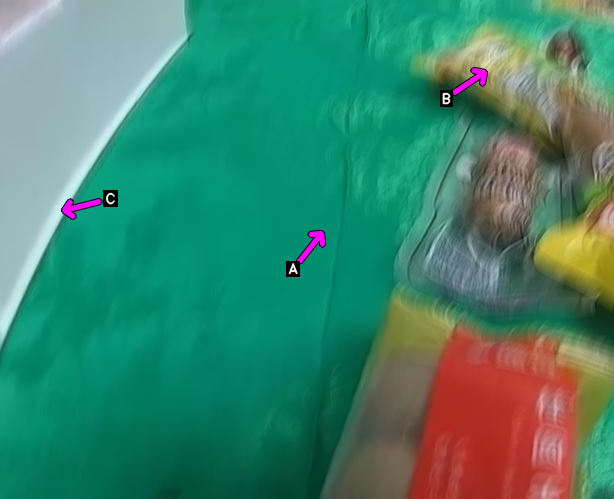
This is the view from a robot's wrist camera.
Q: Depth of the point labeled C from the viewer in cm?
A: 23.4 cm
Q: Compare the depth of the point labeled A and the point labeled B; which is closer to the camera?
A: The point labeled A
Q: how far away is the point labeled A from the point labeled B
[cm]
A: 14.8 cm
